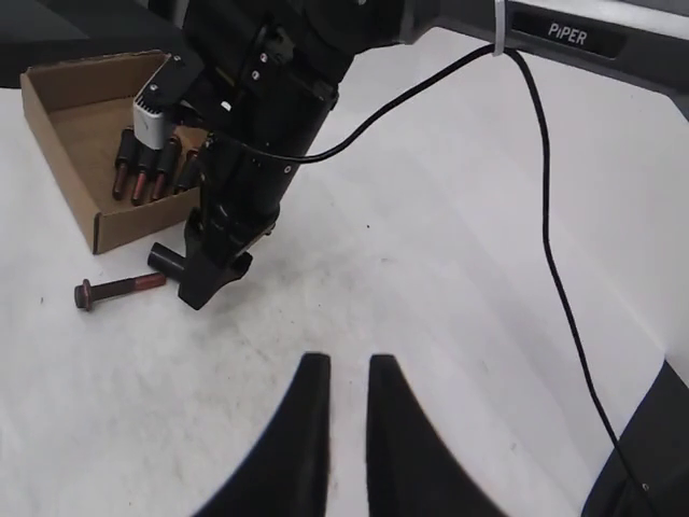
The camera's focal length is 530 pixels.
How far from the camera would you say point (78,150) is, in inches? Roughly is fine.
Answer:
18 in
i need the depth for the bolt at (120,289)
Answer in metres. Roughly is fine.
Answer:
0.39 m
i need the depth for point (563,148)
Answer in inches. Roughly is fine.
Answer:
26 in
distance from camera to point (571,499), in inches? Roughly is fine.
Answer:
17 in
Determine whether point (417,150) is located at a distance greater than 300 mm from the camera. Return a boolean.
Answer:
true
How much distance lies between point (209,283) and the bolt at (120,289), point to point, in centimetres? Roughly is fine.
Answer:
7 cm
